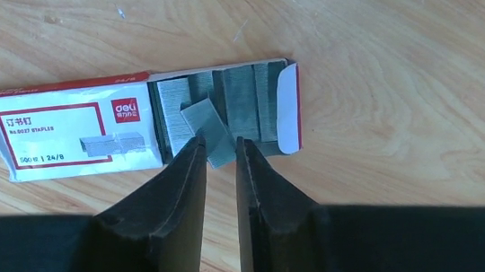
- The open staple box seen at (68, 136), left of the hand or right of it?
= left
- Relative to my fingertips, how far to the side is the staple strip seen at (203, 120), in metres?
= left: 0.006
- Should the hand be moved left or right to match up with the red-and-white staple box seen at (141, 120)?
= left
